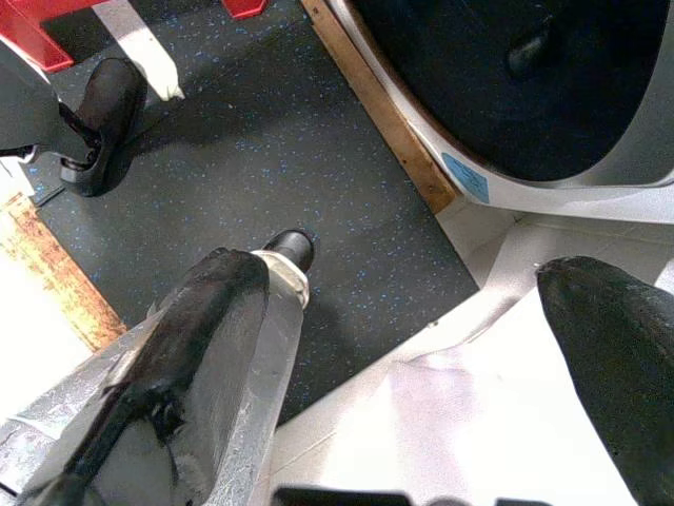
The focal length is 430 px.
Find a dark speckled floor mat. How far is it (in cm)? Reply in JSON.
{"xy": [253, 158], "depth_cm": 61.8}
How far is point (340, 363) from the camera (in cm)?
67.7
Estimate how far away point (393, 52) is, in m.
0.55
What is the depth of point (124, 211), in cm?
62.2
